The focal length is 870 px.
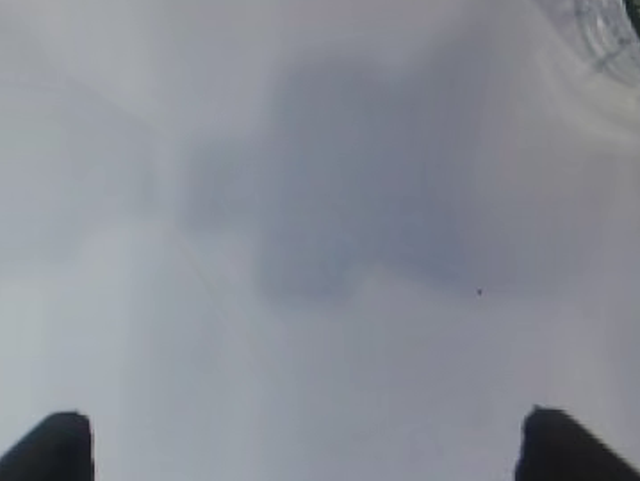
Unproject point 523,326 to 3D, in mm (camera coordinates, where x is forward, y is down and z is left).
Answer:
(253, 25, -58)

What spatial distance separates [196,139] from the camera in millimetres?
234

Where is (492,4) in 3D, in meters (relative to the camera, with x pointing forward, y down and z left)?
(0.246, -0.065, -0.048)

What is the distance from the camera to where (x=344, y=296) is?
0.797ft

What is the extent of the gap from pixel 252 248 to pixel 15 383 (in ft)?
0.236

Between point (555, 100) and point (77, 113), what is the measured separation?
0.132m

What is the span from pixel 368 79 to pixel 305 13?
0.96 inches

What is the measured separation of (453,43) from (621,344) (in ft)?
0.326

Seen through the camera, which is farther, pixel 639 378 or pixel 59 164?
pixel 639 378

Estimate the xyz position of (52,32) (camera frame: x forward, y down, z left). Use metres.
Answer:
(0.226, -0.054, 0.069)

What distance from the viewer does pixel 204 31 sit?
0.232m

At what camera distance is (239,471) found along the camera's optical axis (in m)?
0.240

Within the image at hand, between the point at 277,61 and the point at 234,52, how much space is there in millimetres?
12

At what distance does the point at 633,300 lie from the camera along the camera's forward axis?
10.16 inches

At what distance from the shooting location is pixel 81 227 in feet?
0.753

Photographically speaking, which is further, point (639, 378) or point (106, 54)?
point (639, 378)

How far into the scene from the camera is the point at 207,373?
0.237 metres

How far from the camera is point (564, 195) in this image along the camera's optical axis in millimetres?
253

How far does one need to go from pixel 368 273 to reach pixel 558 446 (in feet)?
0.458

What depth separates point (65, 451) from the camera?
0.104 meters
